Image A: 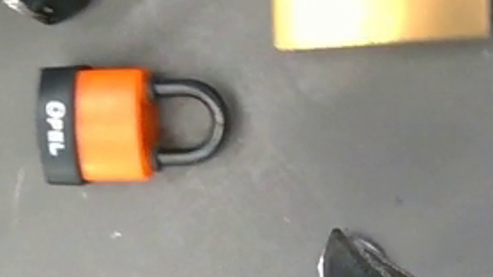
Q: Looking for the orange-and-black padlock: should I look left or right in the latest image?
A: left
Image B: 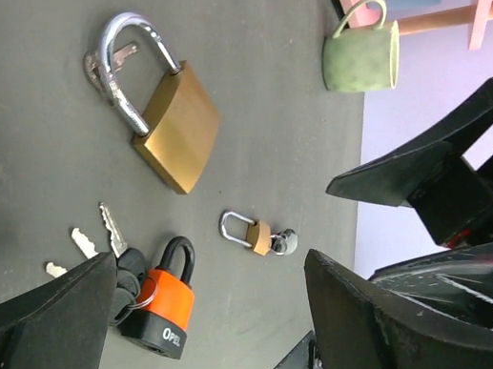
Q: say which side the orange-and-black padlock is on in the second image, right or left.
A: left
